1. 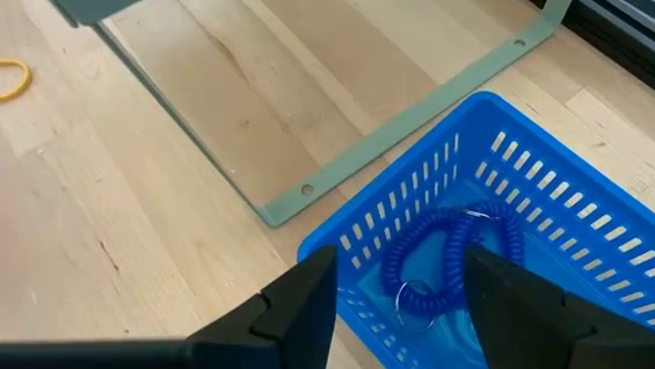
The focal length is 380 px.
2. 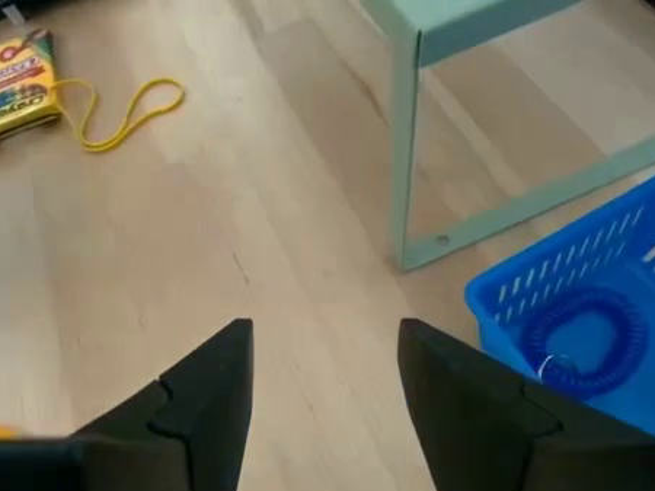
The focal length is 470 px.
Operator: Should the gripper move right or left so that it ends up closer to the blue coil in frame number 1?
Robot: right
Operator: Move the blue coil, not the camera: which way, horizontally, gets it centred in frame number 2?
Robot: left
